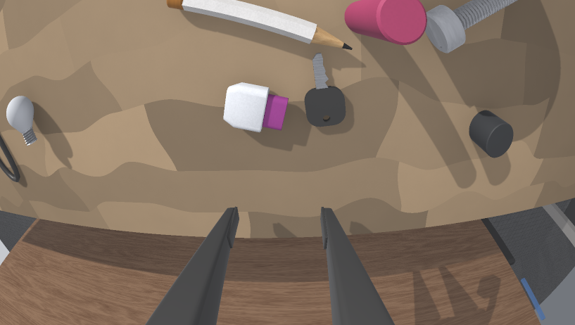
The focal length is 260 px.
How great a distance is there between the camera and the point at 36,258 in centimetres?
54.3

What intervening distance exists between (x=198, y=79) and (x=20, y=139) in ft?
0.683

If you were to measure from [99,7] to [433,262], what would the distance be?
716 mm

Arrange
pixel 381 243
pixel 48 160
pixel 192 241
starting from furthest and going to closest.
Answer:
pixel 192 241 → pixel 381 243 → pixel 48 160

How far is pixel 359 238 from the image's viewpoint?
2.077ft

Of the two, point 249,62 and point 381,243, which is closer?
point 249,62

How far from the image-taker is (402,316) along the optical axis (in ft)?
1.409

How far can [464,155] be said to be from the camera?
0.148 meters

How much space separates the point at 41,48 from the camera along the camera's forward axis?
0.112 m

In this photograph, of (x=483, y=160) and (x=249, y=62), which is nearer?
(x=249, y=62)

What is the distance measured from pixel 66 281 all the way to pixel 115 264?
0.184m

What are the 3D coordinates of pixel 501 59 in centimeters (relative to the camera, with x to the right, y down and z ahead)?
(13.2, -6.4, 11.2)

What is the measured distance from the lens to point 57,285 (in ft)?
1.561

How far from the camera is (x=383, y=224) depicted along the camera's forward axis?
0.181m

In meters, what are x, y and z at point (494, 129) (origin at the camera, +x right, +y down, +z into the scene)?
(0.119, -0.019, 0.115)

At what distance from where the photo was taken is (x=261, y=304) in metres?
0.491

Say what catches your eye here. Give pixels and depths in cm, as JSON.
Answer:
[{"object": "pencil", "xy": [253, 17], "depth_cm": 10.4}, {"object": "key", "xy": [324, 98], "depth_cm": 13.0}, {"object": "cylinder", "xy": [388, 17], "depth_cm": 6.4}, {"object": "bolt", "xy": [469, 14], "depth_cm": 8.9}, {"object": "plug", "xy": [254, 107], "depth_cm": 12.7}, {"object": "bulb", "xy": [22, 117], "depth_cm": 11.9}]

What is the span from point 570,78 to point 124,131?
33.7 centimetres
